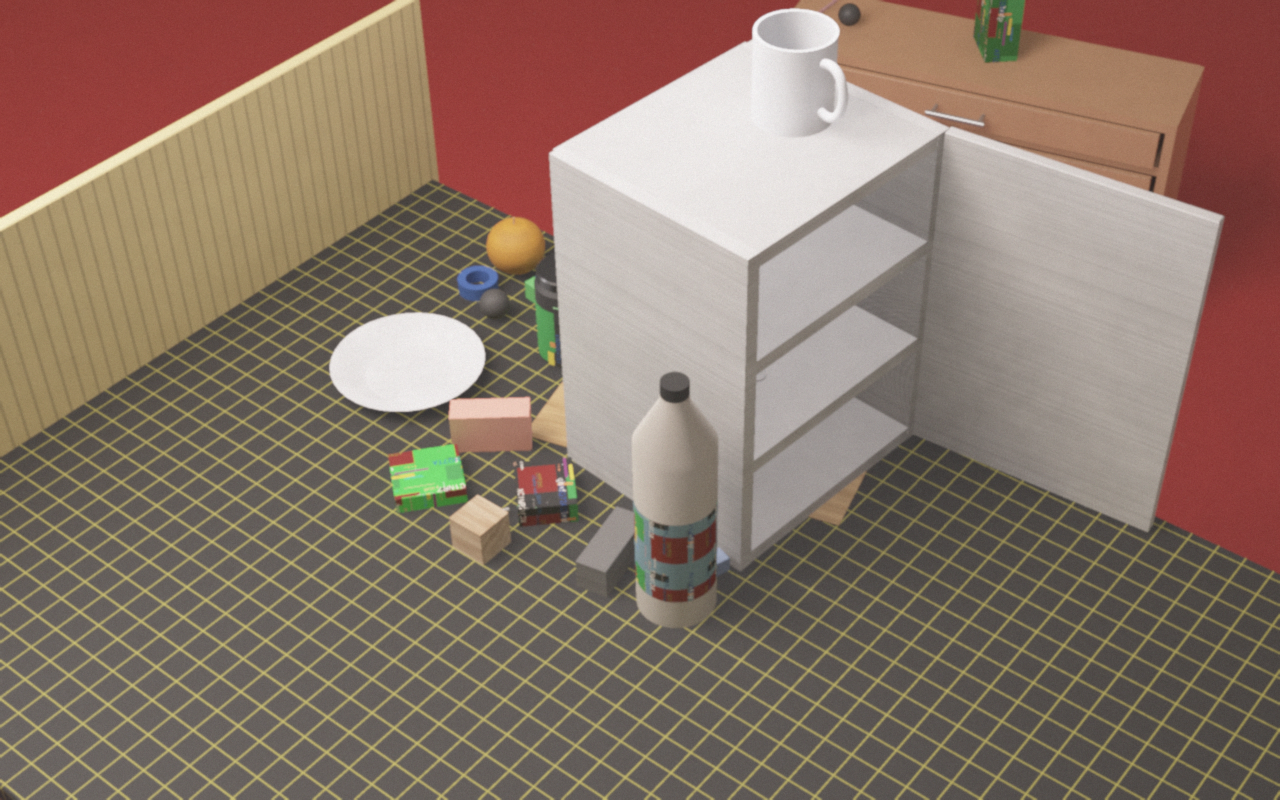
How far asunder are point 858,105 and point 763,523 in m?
0.477

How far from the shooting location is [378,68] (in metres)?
2.430

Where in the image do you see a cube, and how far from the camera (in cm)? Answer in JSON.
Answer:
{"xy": [480, 530], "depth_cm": 200.0}

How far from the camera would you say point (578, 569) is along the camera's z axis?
1.976 m

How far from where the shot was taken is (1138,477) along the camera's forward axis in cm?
200.3

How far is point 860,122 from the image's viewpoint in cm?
191.4

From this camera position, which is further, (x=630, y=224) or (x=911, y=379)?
(x=911, y=379)

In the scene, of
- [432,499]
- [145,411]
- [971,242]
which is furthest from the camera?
[145,411]

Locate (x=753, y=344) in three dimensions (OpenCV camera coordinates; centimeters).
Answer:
(11.4, -5.6, 180.9)

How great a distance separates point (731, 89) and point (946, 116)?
136.0 centimetres

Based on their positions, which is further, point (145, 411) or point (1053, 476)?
point (145, 411)

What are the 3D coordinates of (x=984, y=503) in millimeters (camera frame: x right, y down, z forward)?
(398, 119, 2084)

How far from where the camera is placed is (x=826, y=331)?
208.3 centimetres

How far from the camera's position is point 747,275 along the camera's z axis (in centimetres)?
174.2

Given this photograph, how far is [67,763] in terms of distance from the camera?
1.824m

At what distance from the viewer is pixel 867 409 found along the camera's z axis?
7.172 ft

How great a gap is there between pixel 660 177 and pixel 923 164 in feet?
0.971

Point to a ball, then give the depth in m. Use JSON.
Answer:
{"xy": [494, 304], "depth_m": 2.336}

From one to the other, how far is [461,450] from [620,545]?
0.280 metres
